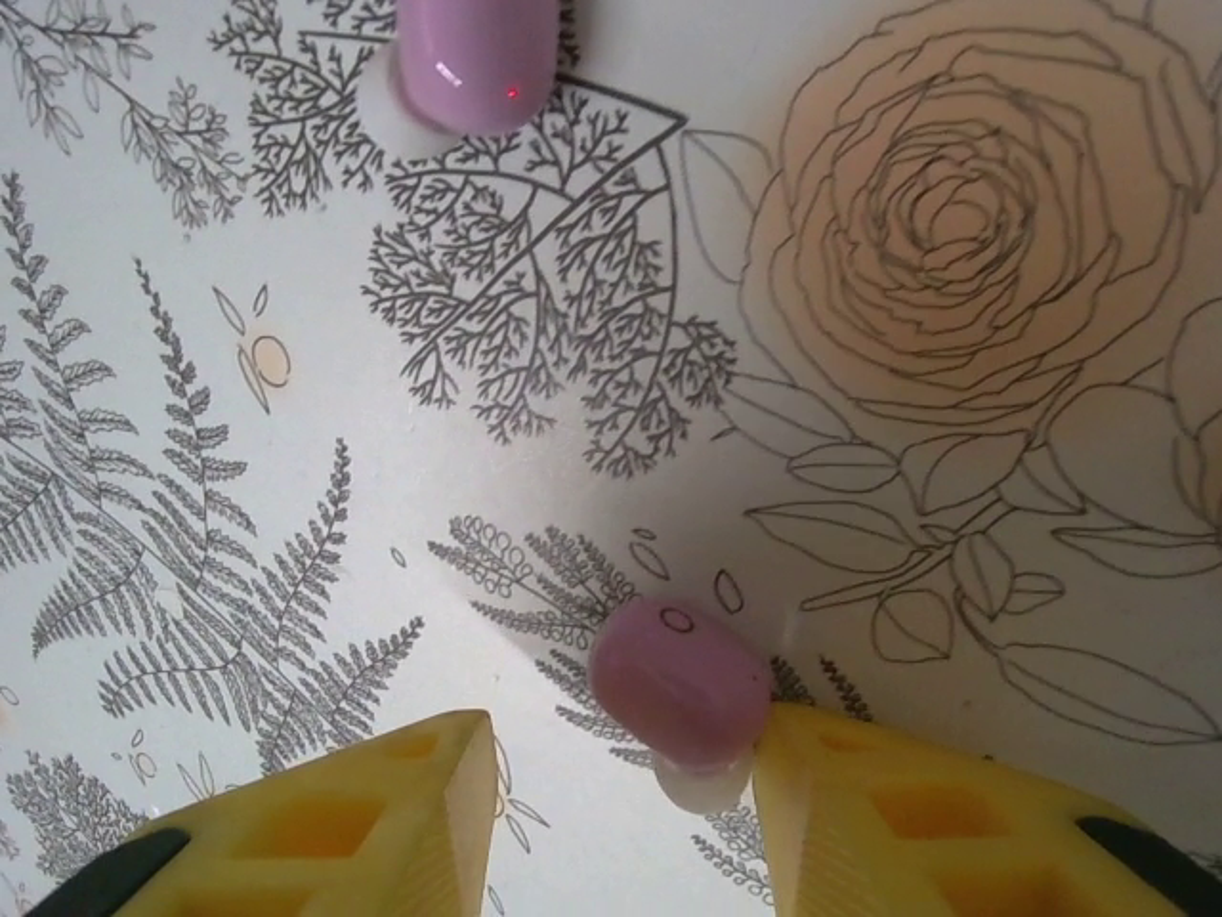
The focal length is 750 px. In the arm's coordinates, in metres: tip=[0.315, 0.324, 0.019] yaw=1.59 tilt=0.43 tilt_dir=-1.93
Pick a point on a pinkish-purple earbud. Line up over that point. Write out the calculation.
Pinkish-purple earbud: at (678, 679)
Going straight down, the gripper lands at: (626, 742)
Error right in the picture ≈ 0.008 m
Error up in the picture ≈ 0.013 m
Picture right, in the arm's axes = (cos(yaw), sin(yaw)) = (cos(1.59), sin(1.59)) = (-0.019, 1.000)
Picture up, in the arm's axes = (-sin(yaw), cos(yaw)) = (-1.000, -0.019)
Move = error right × picture right + error up × picture up = 0.008 × (-0.019, 1.000) + 0.013 × (-1.000, -0.019) = (-0.013, 0.008) m
Goal = tip + move = (0.315, 0.324) + (-0.013, 0.008) = (0.302, 0.332) m
Length of the move = √((-0.013)² + 0.008²) = 0.015 m
Lined up before moving (within 0.02 m)? 0.015 < 0.02, so yes
